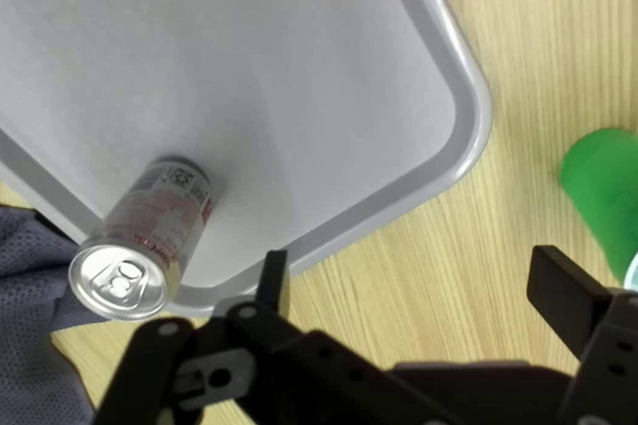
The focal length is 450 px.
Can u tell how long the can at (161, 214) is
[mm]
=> 114
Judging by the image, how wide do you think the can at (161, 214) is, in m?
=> 0.054
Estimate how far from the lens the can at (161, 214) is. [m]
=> 0.261
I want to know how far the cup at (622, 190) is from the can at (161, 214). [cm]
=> 26.1
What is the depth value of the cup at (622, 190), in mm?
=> 249
